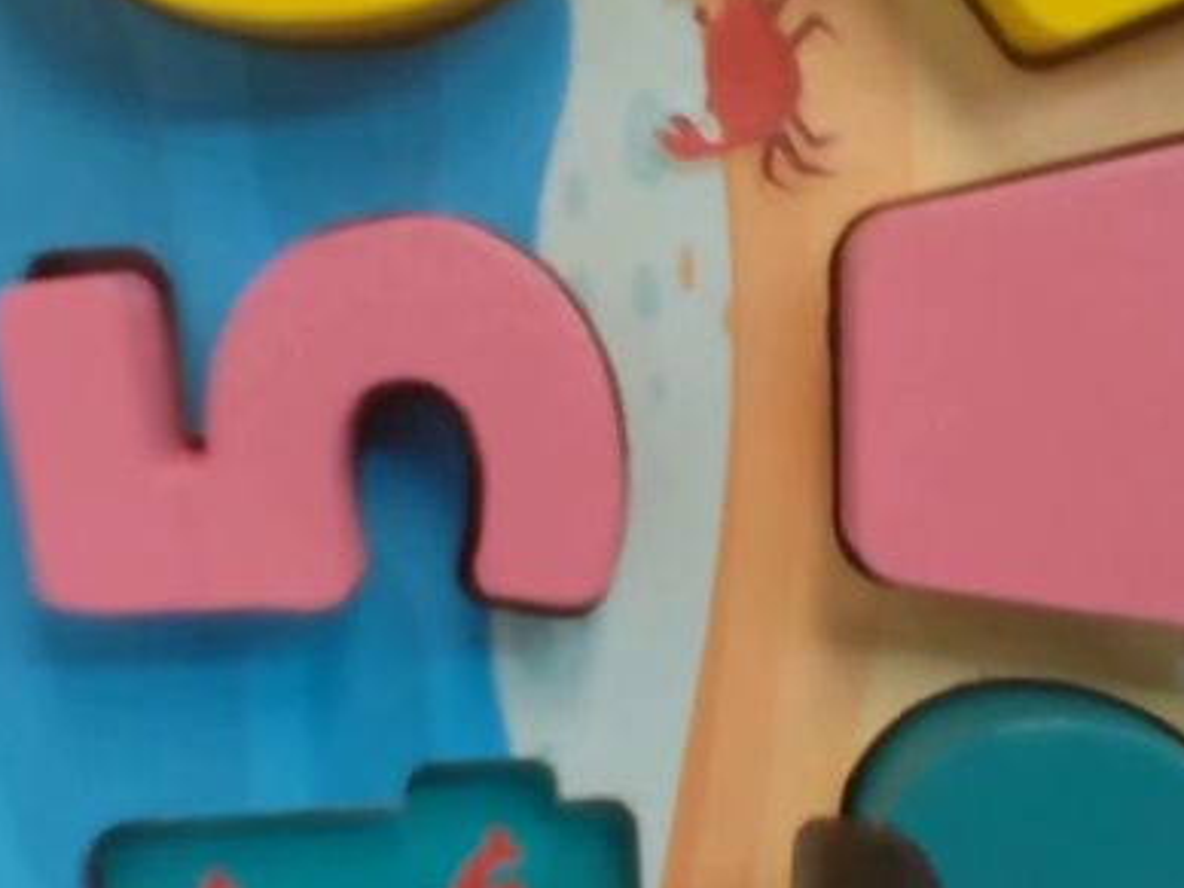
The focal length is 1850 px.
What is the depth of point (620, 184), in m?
0.118
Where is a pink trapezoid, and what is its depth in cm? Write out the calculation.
Position in the image: (1127, 382)
Edge pixels: (1116, 154), (1116, 614)
Size in pixels = 614 − 154 = 460 px
Actual size ≈ 2.8 cm
Depth = focal length × actual size / size in pixels = 1850 × 2.8 / 460 = 11.3 cm
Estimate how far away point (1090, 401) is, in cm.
11.4
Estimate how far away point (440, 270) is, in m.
0.113
